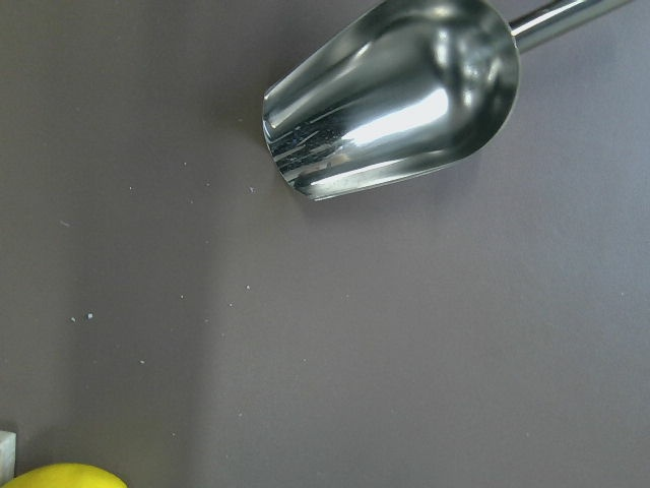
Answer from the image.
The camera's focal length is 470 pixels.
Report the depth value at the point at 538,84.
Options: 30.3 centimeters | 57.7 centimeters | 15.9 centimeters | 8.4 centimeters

30.3 centimeters

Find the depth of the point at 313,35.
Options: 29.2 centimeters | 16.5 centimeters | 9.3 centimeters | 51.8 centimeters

29.2 centimeters

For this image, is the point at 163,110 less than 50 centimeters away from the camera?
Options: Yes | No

Yes

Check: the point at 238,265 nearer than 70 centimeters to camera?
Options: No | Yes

Yes

